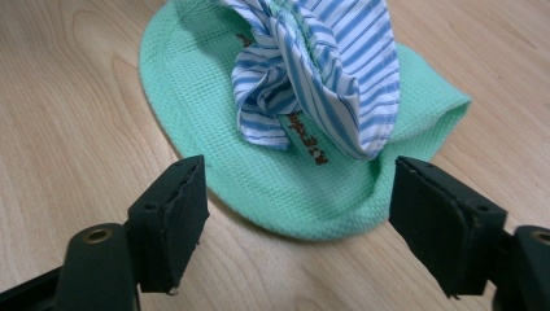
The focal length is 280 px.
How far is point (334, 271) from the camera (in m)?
0.121
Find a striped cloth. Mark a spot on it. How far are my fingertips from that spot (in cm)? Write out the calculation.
Where the fingertips would meet: at (296, 171), depth ~ 11.2 cm
Striped cloth: at (318, 68), depth ~ 11.5 cm
Forward = object depth - fingertip depth = 11.5 - 11.2 = 0.3 cm
Right of the fingertips ~ 0.9 cm
Down from the fingertips ~ -4.2 cm
Distance = sqrt(forward**2 + right**2 + down**2) = sqrt(0.3**2 + 0.9**2 + (-4.2)**2) = 4.3 cm
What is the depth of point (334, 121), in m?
0.114
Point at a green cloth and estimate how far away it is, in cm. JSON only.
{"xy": [310, 201], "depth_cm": 13.2}
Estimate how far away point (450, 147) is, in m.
0.165
